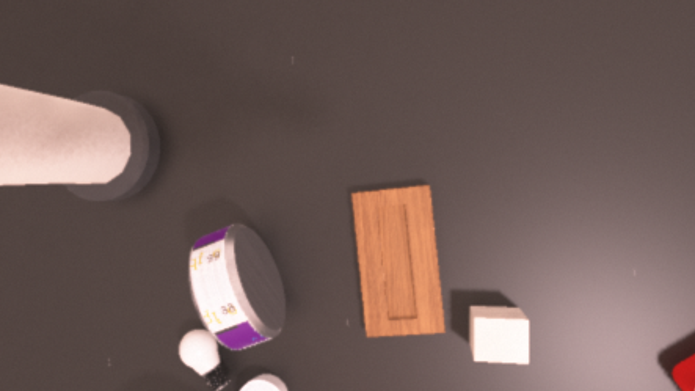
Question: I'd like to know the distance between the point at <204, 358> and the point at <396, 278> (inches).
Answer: 6

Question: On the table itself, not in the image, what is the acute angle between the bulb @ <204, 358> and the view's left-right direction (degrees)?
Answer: 56

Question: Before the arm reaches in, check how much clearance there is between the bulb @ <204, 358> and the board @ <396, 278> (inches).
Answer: 5

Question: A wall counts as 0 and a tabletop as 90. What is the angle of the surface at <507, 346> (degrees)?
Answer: 90

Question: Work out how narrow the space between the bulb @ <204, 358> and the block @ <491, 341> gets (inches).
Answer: 7

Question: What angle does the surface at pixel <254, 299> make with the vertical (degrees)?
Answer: 1

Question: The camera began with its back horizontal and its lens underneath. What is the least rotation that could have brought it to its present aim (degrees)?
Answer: 9

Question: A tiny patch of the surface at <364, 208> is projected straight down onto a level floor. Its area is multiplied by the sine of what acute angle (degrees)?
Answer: 90

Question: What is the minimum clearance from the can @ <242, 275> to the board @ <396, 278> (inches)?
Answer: 2

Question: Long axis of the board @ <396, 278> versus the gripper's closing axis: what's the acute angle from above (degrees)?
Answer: 84

